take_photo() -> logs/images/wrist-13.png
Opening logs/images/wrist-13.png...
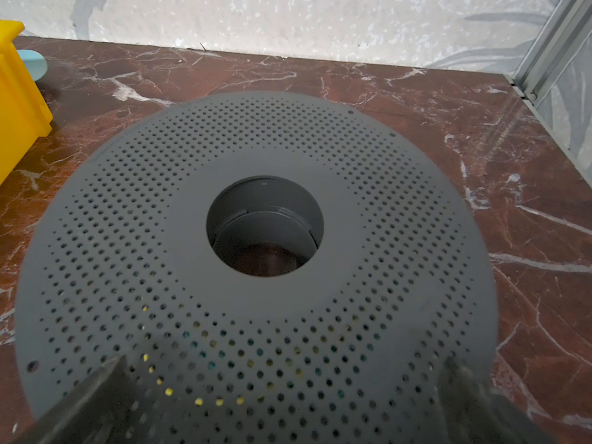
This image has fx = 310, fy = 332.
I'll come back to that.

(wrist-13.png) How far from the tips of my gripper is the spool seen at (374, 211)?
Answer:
3.4 in.
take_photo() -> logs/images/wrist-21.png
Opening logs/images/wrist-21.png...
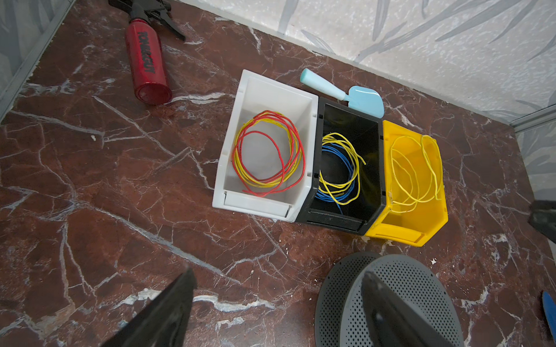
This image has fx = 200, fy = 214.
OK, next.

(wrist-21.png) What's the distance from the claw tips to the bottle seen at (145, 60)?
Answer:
That's about 12.9 in.
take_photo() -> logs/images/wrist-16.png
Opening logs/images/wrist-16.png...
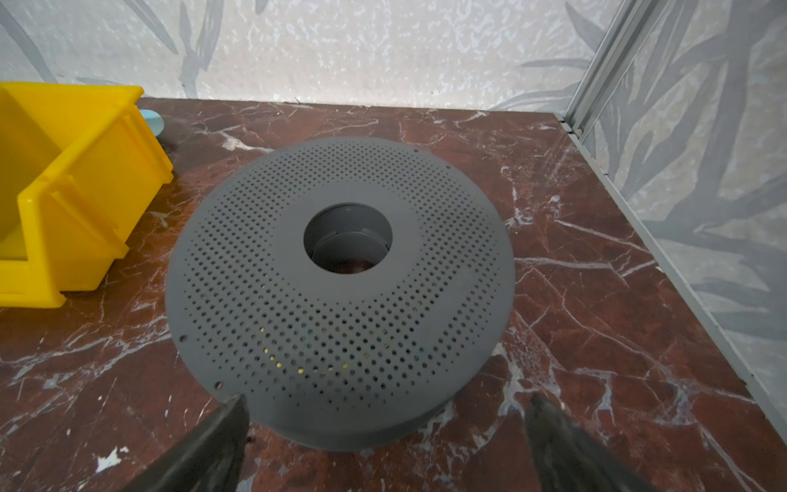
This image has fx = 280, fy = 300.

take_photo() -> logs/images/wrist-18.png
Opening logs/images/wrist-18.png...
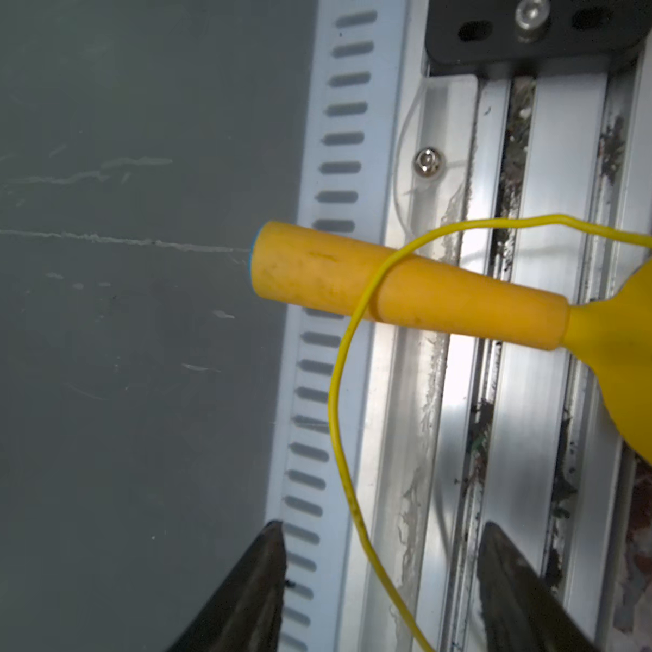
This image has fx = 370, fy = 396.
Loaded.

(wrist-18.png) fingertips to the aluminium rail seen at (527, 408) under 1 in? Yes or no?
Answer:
no
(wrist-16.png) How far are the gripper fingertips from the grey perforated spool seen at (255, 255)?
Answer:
About 4.3 in straight-line.
